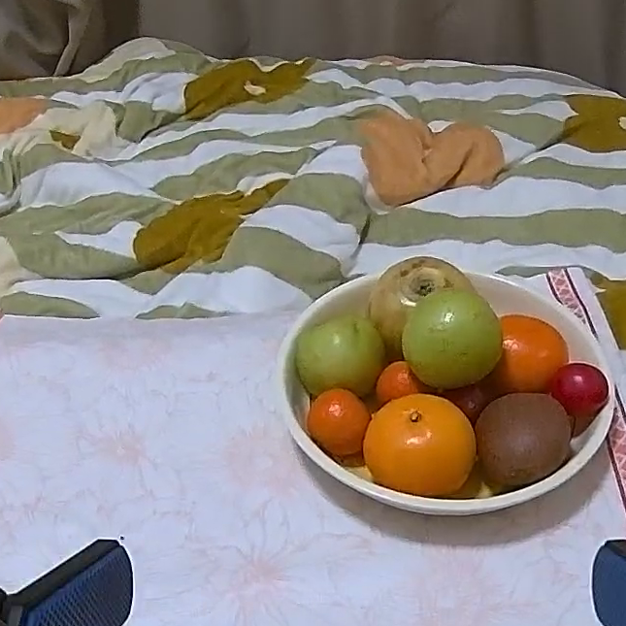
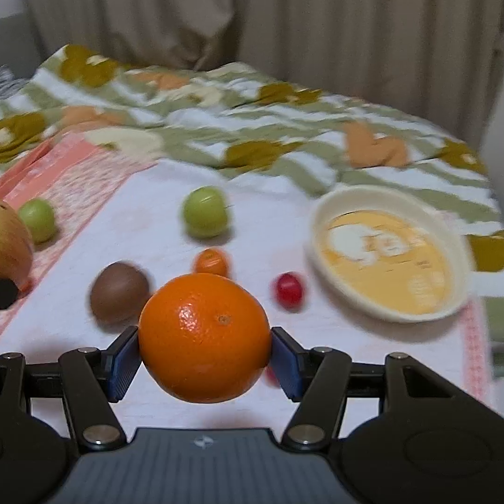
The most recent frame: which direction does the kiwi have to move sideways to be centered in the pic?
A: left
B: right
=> B
